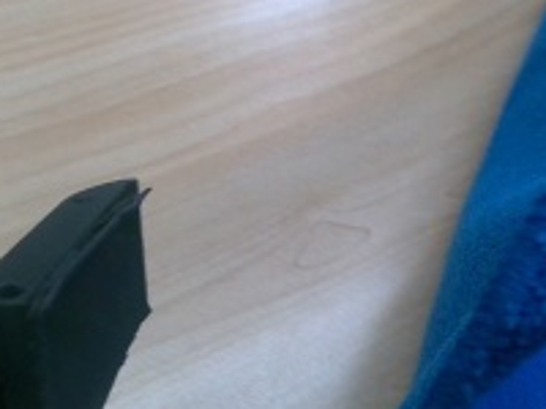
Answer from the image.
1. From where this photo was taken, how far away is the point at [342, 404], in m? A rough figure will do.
about 0.18 m
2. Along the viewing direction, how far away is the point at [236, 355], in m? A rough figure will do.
about 0.19 m
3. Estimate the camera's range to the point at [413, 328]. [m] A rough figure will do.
about 0.20 m
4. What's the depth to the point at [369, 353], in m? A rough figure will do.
about 0.19 m
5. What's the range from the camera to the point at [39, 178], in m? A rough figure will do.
about 0.21 m
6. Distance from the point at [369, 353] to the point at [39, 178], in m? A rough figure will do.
about 0.13 m
